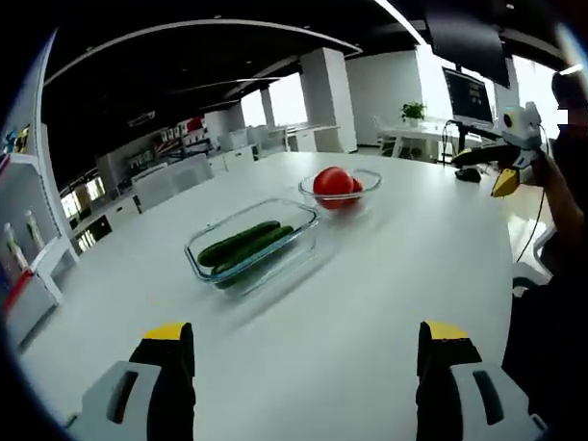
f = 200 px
the depth at the point at <159, 185> in centimetres? Leave out the unit. Answer: 89.8
Camera-to-point at <219, 292> range in centimetres? Leave out the unit. Answer: 27.4
How big is the depth gap between the point at <266, 93> and the point at <349, 58> in centimetres? Leave out the unit. Answer: 166.1
